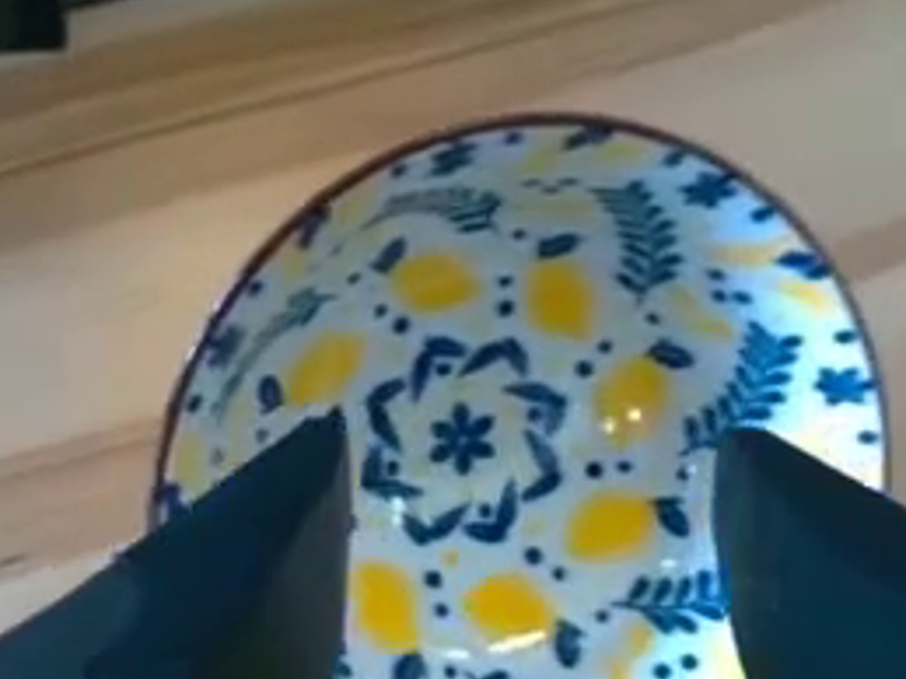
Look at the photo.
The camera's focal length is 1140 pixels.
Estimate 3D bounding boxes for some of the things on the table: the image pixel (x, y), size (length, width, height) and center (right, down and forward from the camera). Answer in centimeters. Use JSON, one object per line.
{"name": "yellow object", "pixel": [505, 607], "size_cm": [1.5, 1.0, 1.8], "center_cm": [0.9, 5.0, 22.4]}

